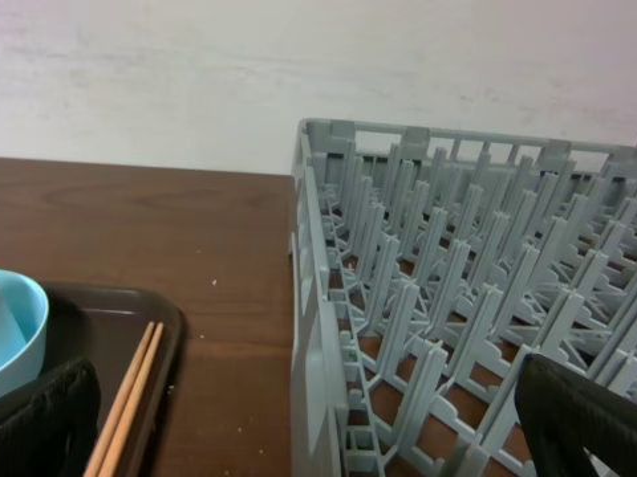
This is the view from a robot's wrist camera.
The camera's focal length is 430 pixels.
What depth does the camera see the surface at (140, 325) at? 330 millimeters
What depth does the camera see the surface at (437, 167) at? 511 millimeters
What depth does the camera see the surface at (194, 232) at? 456 millimeters
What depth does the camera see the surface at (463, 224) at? 483 millimeters
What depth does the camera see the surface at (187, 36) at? 512 millimeters
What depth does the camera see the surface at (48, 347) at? 300 millimeters
